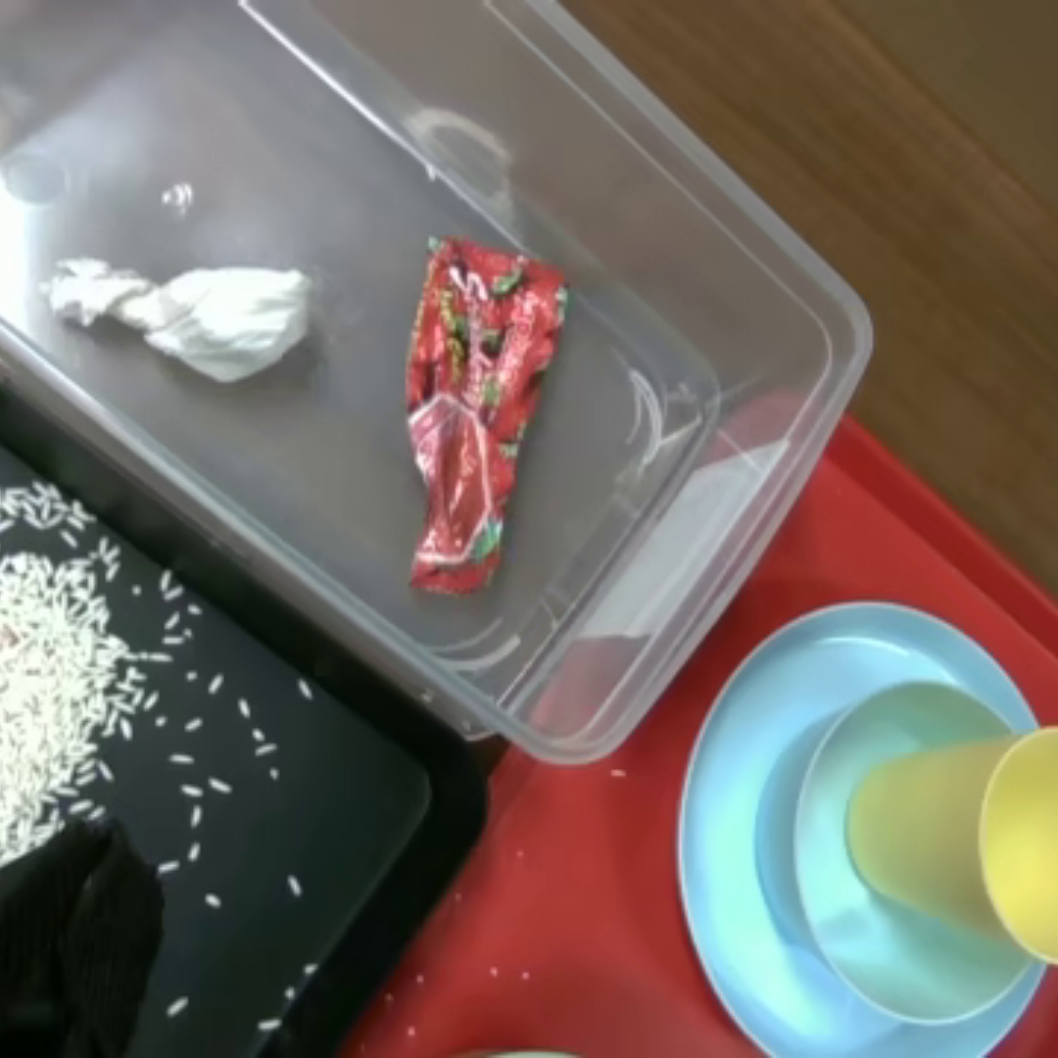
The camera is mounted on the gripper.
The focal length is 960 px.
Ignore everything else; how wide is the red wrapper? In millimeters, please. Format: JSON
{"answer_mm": 43}

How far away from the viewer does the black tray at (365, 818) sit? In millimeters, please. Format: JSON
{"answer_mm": 319}

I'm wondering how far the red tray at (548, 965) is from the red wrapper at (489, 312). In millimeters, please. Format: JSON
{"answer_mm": 236}

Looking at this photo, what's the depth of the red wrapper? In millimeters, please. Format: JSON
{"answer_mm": 359}

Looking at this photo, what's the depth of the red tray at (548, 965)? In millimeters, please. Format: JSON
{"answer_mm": 332}

